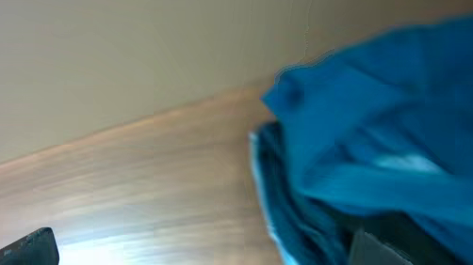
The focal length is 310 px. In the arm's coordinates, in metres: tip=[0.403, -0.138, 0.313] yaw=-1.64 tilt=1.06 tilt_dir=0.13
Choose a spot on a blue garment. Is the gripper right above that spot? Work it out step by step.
Blue garment: pixel (409, 95)
Where the gripper would land: below the image
Gap right in the image ~ 0.126 m
Gap up in the image ~ 0.148 m
Image right, in the arm's axes = (cos(yaw), sin(yaw)) = (cos(-1.64), sin(-1.64)) = (-0.069, -0.998)
Image up, in the arm's axes = (-sin(yaw), cos(yaw)) = (0.998, -0.069)
Move = gap right * image right + gap up * image up = 0.126 * (-0.069, -0.998) + 0.148 * (0.998, -0.069) = (0.139, -0.136) m
Goal = tip + move = (0.403, -0.138) + (0.139, -0.136) = (0.542, -0.274) m
Length of the move = sqrt(0.139**2 + (-0.136)**2) = 0.194 m
Lined up (within 0.02 m)? 0.194 >= 0.02, so no
